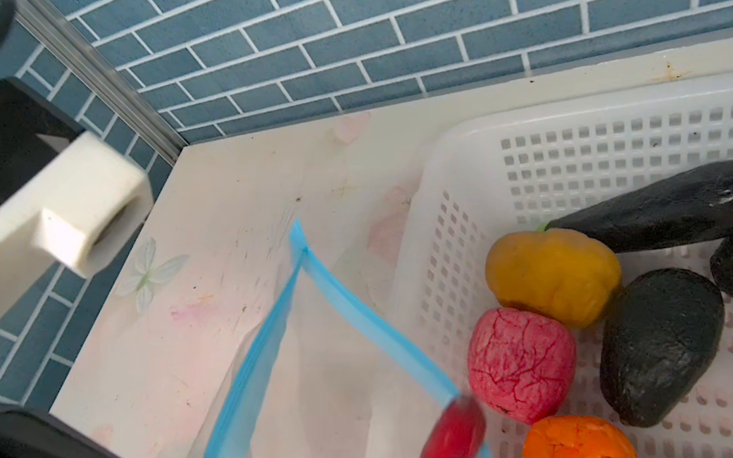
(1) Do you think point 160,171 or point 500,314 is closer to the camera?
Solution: Point 500,314
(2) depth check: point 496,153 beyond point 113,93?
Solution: Nope
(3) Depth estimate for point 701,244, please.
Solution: 33.6 centimetres
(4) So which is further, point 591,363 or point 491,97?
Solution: Point 491,97
